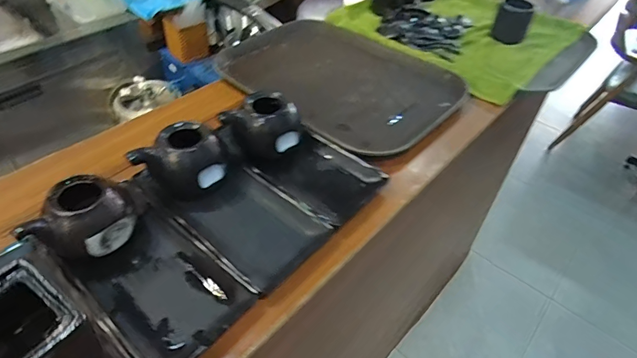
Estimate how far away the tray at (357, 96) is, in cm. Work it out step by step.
Edge pixels: (224, 50), (430, 131)
Real size: about 33.7 cm
Apparent size = sqrt((430 - 224)^2 + (131 - 50)^2) = 221 px
Focal length: about 400 px
Depth = focal length * real size / apparent size = 400 * 33.7 / 221 = 61.0 cm
